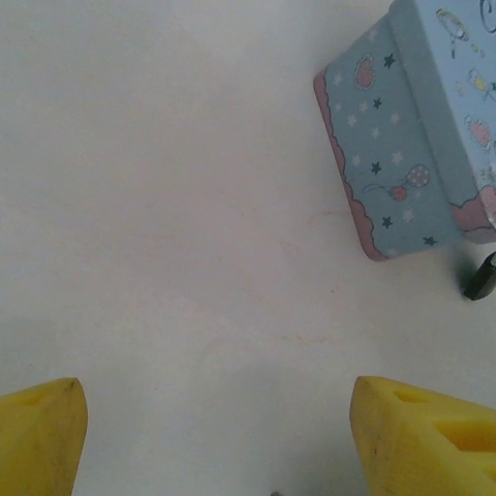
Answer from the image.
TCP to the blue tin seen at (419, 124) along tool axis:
5 in
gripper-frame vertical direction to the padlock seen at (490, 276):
Down
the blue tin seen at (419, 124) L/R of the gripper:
Right
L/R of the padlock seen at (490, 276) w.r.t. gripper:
Right
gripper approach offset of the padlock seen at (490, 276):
6 in
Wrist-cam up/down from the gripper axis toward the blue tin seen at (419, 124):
Up
